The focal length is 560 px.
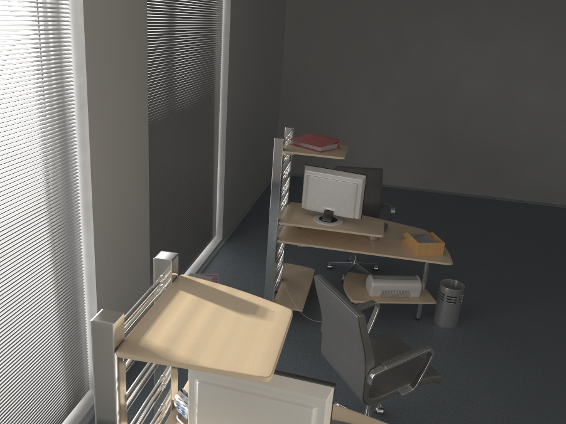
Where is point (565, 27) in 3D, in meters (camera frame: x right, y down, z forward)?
(3.92, -2.56, 7.70)

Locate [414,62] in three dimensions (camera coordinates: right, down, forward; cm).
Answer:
(194, -221, 821)

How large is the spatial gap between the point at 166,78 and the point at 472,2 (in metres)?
5.41

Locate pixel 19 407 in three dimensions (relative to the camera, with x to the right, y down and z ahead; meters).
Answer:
(-1.33, 0.99, 2.83)

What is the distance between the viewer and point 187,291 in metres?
2.03

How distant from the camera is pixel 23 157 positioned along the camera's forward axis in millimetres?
2646

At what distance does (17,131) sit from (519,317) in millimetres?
4421

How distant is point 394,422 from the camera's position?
11.9 feet

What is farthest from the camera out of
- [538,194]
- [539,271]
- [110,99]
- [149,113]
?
[538,194]

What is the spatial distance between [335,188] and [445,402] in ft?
5.83

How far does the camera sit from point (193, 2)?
458 cm

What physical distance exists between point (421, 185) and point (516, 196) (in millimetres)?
1431

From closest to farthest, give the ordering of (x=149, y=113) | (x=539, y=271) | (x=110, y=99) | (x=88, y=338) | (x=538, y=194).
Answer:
1. (x=110, y=99)
2. (x=88, y=338)
3. (x=149, y=113)
4. (x=539, y=271)
5. (x=538, y=194)

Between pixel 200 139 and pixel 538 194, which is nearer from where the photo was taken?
pixel 200 139

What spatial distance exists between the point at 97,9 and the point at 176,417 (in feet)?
6.94

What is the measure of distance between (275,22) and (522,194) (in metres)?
4.54

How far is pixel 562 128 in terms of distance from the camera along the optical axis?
8.12 metres

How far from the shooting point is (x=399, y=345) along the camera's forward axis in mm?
3491

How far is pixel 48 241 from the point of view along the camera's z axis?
292cm

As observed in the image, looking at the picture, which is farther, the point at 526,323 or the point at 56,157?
the point at 526,323

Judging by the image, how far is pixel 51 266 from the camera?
9.73 feet

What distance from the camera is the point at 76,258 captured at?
10.6 feet
